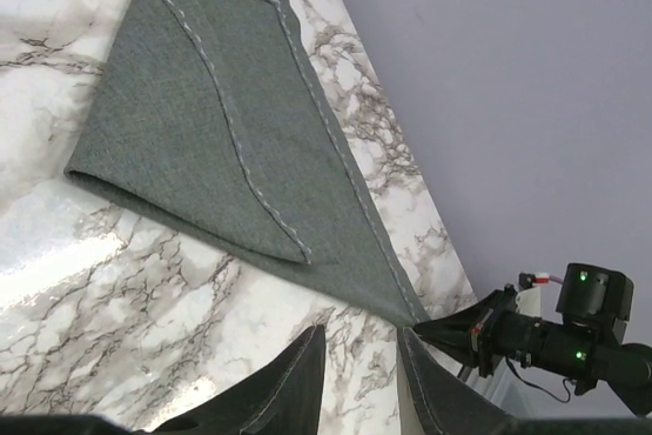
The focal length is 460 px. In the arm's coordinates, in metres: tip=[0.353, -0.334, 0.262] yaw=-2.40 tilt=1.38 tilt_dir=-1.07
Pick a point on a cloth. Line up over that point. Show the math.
Cloth: pixel (213, 136)
Where the gripper would land: (80, 399)
Gap right in the picture ≈ 0.046 m
Gap up in the picture ≈ 0.220 m
Picture right, in the arm's axes = (cos(yaw), sin(yaw)) = (cos(-2.40), sin(-2.40)) = (-0.737, -0.675)
Picture up, in the arm's axes = (-sin(yaw), cos(yaw)) = (0.675, -0.737)
Move = gap right * picture right + gap up * picture up = 0.046 * (-0.737, -0.675) + 0.220 * (0.675, -0.737) = (0.115, -0.193) m
Target = tip + move = (0.353, -0.334) + (0.115, -0.193) = (0.468, -0.527) m
Length of the move = sqrt(0.115^2 + (-0.193)^2) = 0.225 m
Lined up before the move (within 0.02 m)? 0.225 >= 0.02, so no
